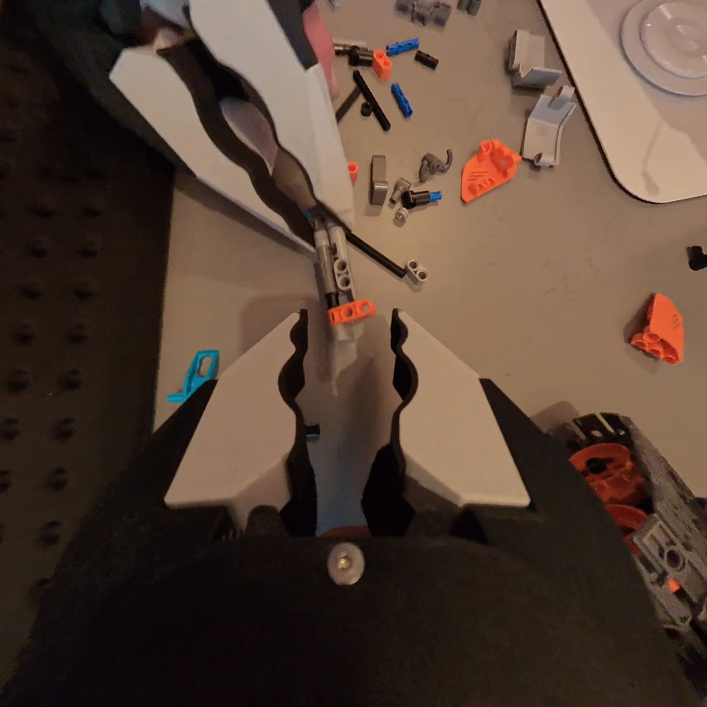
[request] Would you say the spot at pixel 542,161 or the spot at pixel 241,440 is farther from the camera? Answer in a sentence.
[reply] The farther one is the spot at pixel 542,161.
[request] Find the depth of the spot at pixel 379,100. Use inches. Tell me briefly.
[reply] Approximately 8.1 inches.
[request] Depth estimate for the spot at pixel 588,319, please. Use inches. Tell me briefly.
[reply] About 7.6 inches.
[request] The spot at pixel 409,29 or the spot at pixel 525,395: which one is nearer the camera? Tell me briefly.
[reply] The spot at pixel 525,395, I think.
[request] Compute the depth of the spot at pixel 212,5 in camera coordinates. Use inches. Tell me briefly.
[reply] Estimated at 3.8 inches.
